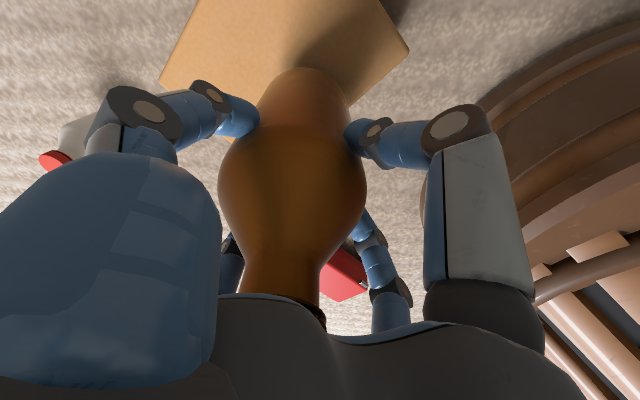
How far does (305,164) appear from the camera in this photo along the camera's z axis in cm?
12.0

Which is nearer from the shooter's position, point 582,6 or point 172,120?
point 172,120

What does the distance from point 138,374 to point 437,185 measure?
0.076 metres

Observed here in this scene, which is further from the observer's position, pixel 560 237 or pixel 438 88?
pixel 438 88

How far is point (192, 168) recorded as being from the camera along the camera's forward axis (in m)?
0.596

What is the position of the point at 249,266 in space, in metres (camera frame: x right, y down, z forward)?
(-0.031, 0.029, 0.103)

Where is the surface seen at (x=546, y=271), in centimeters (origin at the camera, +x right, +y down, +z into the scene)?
(26.9, 8.5, 28.0)

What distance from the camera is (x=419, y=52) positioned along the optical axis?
0.395m

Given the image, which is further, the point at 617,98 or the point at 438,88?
the point at 438,88

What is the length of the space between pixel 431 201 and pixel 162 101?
96 millimetres

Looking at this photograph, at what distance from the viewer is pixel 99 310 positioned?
16 millimetres

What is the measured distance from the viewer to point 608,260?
0.243m

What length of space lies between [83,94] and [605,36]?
36.23 inches

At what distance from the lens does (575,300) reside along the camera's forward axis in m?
0.269

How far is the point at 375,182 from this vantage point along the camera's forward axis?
56.5 cm

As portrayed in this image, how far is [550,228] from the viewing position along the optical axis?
24.8 cm

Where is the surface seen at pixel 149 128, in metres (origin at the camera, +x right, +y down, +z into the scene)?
(-0.052, -0.022, 0.072)

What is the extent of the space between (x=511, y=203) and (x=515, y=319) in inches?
1.21

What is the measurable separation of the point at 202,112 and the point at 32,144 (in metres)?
0.858

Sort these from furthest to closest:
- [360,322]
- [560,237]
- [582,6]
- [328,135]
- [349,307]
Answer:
[360,322] → [349,307] → [582,6] → [560,237] → [328,135]

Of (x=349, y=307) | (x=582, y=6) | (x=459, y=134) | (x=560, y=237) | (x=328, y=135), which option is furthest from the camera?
(x=349, y=307)

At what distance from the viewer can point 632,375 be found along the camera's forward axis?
25.3 centimetres

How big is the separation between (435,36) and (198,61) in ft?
1.181
